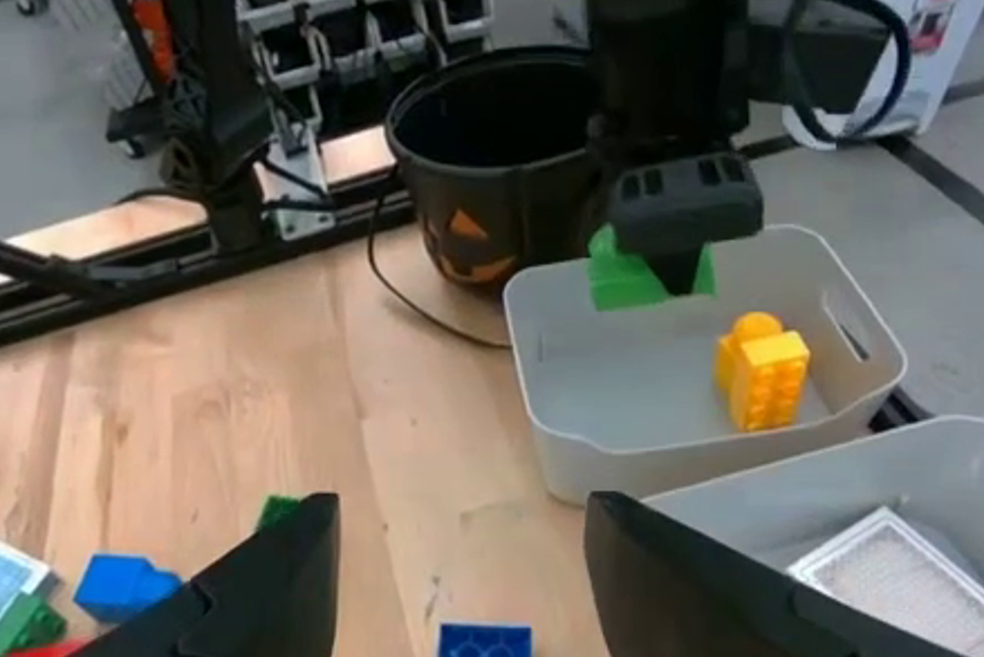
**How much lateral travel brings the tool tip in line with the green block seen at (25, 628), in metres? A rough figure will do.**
Left: 0.23 metres.

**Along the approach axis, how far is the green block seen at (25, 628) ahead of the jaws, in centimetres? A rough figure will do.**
25 centimetres.

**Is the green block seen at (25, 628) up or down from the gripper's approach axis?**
Down.

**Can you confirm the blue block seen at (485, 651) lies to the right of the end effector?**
Yep.

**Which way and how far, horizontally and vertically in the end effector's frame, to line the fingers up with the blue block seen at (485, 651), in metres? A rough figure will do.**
Right: 0.04 metres / down: 0.20 metres.

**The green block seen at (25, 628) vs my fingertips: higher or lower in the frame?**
Lower.

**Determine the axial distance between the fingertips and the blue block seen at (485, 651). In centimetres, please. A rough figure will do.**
21 centimetres.

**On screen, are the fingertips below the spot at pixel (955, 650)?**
Nope.

